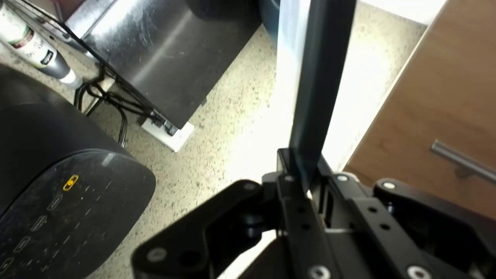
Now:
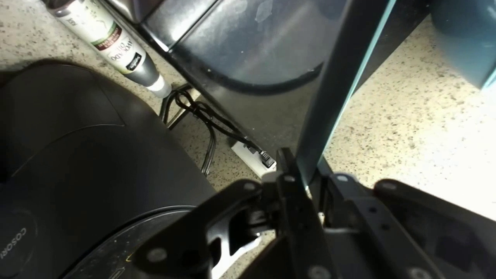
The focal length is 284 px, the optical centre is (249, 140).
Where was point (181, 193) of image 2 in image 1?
[100, 143]
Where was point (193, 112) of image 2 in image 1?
[105, 100]
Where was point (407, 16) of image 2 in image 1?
[247, 18]
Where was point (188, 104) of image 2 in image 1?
[100, 94]
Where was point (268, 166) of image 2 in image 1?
[172, 134]
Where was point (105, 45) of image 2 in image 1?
[21, 44]
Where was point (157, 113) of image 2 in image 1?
[71, 103]
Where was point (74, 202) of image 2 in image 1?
[18, 149]
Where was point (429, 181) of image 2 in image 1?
[280, 127]
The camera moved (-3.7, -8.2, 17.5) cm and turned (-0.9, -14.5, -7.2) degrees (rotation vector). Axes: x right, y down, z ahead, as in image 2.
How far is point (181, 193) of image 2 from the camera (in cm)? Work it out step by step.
In image 1: (100, 143)
Lens distortion: small
Corrected for the turn = (100, 143) rotated by (0.9, 14.5, 7.2) degrees = (183, 126)
Parallax in y = 126 − 193 = -67 px
Pixels from centre = 126 − 140 = -14 px
Depth = (focal length × move down − pixels from centre × move ahead) / parallax = (284 × (-8.2) − (-14) × 17.5) / (-67) = (-2328.8 − (-245)) / (-67) = -2083.8 / (-67) = 31.1 cm
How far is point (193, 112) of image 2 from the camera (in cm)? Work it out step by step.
In image 1: (105, 100)
Lens distortion: small
Corrected for the turn = (105, 100) rotated by (0.9, 14.5, 7.2) degrees = (192, 87)
Parallax in y = 87 − 112 = -25 px
Pixels from centre = 87 − 140 = -53 px
Depth = (focal length × move down − pixels from centre × move ahead) / parallax = (284 × (-8.2) − (-53) × 17.5) / (-25) = (-2328.8 − (-927.5)) / (-25) = -1401.3 / (-25) = 56.1 cm
